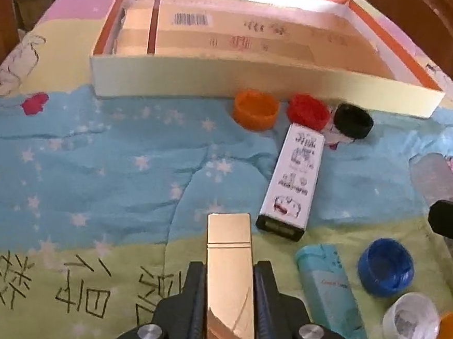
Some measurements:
[request] Is the width of the white printed box seen at [292, 185] over 10 mm? True or false?
[reply] true
[request] In camera-relative terms, what left/right, up/down and forward/back movement carries the white printed box seen at [292, 185] to the position of the teal box seen at [331, 293]? Measure in mm.
[reply] right: 13, down: 50 and back: 35
[request] Against the white printed box seen at [292, 185], is the shiny gold lighter-shaped box seen at [228, 283] farther from or nearer to the camera? Reply farther or closer.
[reply] closer
[request] Is the white printed box seen at [292, 185] down or up from the shiny gold lighter-shaped box seen at [228, 283] as it appears in the image?
[reply] up
[request] Toward the shiny gold lighter-shaped box seen at [228, 283]: must the teal box seen at [331, 293] shift left or right in the frame?
[reply] left
